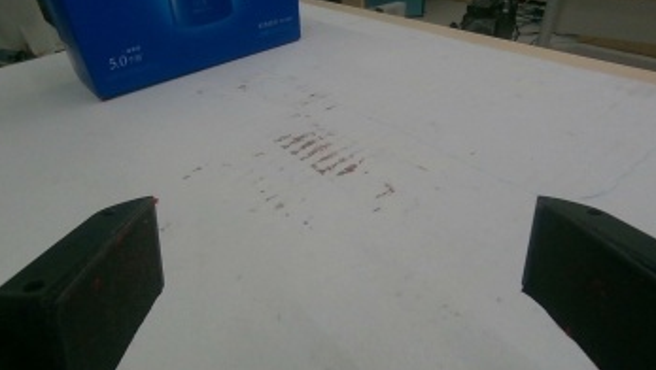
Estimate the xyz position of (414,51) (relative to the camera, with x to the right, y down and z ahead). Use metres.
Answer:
(0.095, -0.147, 0.461)

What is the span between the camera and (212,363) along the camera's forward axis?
0.175m

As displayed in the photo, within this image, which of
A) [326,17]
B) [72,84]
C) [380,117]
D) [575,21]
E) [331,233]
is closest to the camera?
[331,233]

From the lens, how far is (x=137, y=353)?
0.179 metres

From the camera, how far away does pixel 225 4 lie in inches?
17.47

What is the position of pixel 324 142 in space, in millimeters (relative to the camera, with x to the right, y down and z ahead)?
(-3, -33, 317)

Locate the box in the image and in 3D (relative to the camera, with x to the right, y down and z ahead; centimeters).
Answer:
(180, 21), at (-15.3, -17.0, 42.0)

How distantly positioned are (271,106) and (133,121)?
12.7 centimetres

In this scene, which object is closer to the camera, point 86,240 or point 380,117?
point 86,240

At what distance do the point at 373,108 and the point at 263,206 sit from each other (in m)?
0.149

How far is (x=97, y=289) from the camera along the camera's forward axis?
0.216ft

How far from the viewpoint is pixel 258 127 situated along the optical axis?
13.48 inches

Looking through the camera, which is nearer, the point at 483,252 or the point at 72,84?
the point at 483,252

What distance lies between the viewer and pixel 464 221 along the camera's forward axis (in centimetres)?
23.7

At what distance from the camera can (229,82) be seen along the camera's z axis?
427 mm

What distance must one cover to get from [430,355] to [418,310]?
23 mm

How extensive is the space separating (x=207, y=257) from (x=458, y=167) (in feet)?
0.563

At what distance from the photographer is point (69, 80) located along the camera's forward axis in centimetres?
47.7
